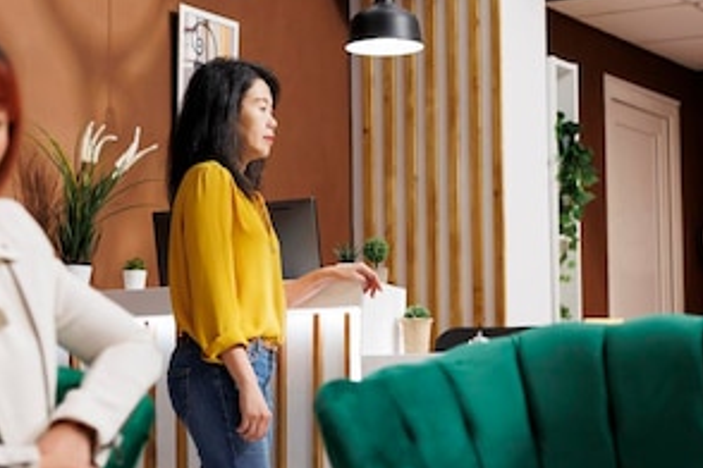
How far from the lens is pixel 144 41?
7.29 metres

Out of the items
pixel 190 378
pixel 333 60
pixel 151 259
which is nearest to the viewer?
pixel 190 378

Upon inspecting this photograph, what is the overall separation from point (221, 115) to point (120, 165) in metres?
2.65

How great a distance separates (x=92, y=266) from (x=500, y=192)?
85.6 inches

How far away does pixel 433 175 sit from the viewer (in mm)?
8453

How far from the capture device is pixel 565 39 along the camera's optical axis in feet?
32.1

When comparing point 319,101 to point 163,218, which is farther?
point 319,101

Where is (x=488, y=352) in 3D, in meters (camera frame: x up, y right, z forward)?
(-0.22, 0.26, 3.42)

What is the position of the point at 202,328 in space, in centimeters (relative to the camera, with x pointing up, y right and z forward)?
(-20, -32, 398)

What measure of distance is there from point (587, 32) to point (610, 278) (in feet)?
4.59

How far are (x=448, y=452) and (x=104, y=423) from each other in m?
0.75

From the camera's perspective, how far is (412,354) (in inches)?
202

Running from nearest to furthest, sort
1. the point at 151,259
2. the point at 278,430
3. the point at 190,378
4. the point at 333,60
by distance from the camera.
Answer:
the point at 190,378, the point at 278,430, the point at 151,259, the point at 333,60

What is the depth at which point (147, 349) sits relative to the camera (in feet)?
9.30

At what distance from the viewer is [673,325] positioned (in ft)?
11.1

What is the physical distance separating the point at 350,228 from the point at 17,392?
6014 mm

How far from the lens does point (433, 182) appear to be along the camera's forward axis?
844 cm

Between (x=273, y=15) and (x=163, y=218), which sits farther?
(x=273, y=15)

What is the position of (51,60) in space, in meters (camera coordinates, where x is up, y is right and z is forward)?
(0.63, -1.10, 6.82)

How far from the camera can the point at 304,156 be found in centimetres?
827

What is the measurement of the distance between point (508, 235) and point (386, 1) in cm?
165

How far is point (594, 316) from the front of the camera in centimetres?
1008

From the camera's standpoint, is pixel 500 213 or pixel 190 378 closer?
pixel 190 378
